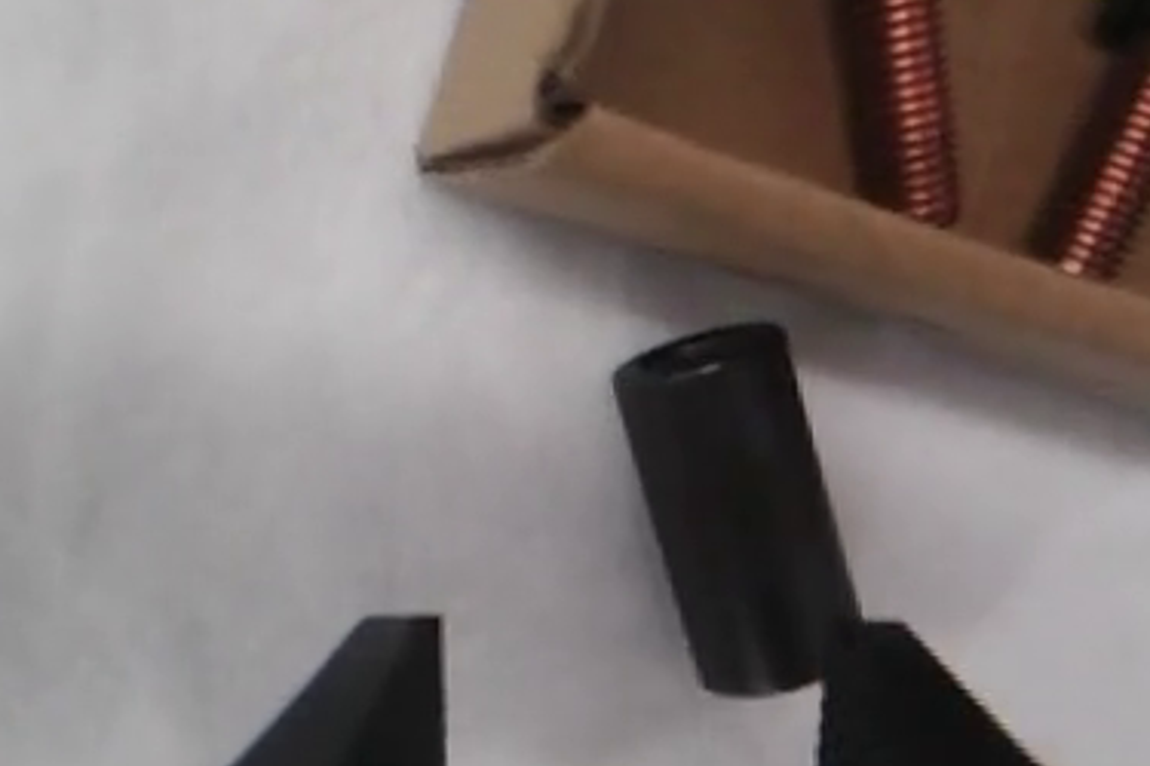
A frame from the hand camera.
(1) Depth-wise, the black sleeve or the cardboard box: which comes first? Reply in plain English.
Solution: It's the cardboard box.
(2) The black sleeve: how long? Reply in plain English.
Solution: I'd say 3.6 cm.
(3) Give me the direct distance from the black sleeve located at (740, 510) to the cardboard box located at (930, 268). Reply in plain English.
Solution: It comes to 4.3 cm.
